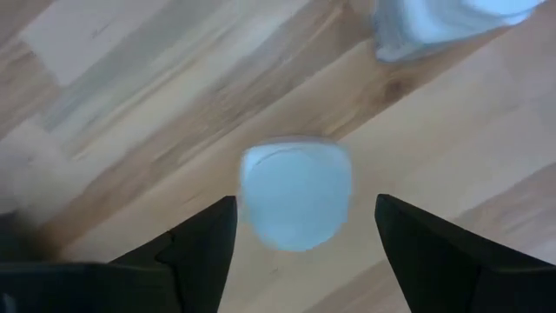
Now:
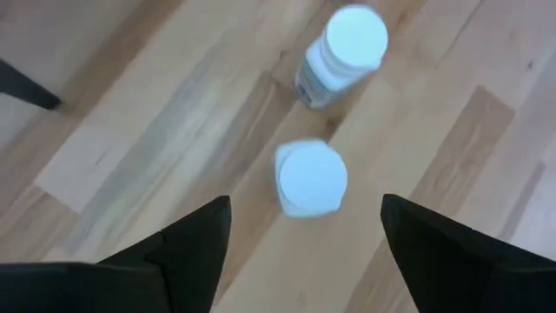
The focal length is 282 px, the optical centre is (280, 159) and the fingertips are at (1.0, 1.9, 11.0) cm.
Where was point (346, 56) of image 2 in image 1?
out of view
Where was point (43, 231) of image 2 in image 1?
[24, 94]
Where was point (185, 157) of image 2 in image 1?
[198, 63]
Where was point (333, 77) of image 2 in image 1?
[428, 21]
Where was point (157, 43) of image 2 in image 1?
out of view
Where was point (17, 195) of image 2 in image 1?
[3, 43]
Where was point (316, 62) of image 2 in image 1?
out of view
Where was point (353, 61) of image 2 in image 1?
[480, 3]
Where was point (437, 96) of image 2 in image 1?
out of view
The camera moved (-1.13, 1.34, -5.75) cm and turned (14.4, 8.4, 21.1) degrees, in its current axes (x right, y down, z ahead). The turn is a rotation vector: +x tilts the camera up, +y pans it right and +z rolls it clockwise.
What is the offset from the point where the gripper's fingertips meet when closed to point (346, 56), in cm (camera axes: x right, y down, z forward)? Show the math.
Match in image 1: out of view, so can't triangulate
Estimated depth ≈ 16.8 cm
Right of the camera = (x - centre x) · depth / focal length = (346 - 280) · 16.8 / 282 = 3.9 cm
Down from the camera = (y - centre y) · depth / focal length = (56 - 159) · 16.8 / 282 = -6.1 cm
Offset = (right, down, depth) - fingertips = (3.9, -6.1, 16.8) - (1.0, 1.9, 11.0) = (2.9, -8.0, 5.8) cm
Is that point where the fingertips would close? no
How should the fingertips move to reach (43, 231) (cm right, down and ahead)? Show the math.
Match in image 1: (24, 94)
Lens distortion: small
Without the rotation = (24, 94) rotated by (-14.4, -8.4, -21.1) degrees = (-63, 282)
Disparity in x = -63 - 43 = -106 px
Pixels from centre = -63 - 280 = -343 px
Depth = (focal length · move right - pixels from centre · move ahead) / disparity = (282 · (-1.13) - (-343) · (-5.75)) / (-106) = (-318.66 - 1972.25) / (-106) = -2290.91 / (-106) = 21.6 cm
Right of the camera ≈ -18.4 cm
Down from the camera ≈ 5.6 cm
Offset = (right, down, depth) - fingertips = (-18.4, 5.6, 21.6) - (1.0, 1.9, 11.0) = (-19.4, 3.7, 10.6) cm
Is that point where the fingertips would close? no
